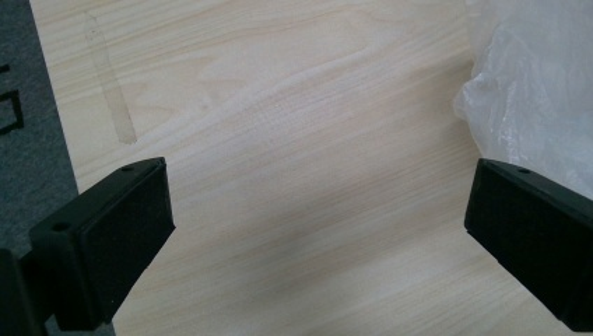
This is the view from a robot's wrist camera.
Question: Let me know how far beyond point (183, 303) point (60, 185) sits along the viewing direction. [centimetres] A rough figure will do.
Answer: Roughly 62cm

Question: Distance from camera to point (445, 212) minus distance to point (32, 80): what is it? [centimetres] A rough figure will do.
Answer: Roughly -67cm

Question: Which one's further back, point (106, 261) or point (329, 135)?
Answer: Point (329, 135)

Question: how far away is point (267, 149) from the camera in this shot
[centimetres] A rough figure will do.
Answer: Roughly 16cm

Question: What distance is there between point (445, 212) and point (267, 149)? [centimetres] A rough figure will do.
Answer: Roughly 10cm

